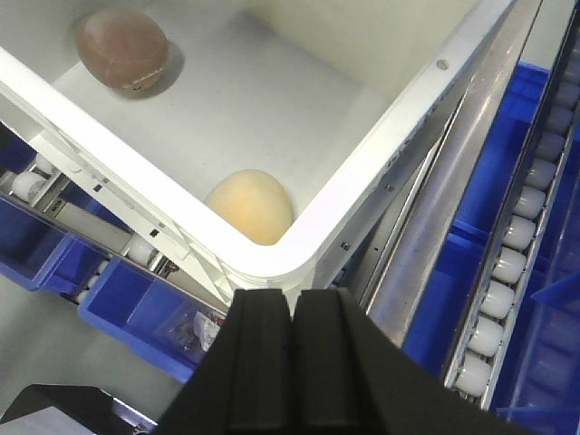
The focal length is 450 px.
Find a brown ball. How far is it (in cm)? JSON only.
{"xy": [122, 50], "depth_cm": 41.3}
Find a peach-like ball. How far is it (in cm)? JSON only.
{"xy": [249, 205], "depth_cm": 35.1}
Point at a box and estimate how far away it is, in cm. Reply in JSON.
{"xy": [299, 246], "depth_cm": 18.5}
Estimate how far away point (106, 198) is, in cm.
38.4
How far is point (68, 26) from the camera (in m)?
0.430
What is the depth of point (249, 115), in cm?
44.7
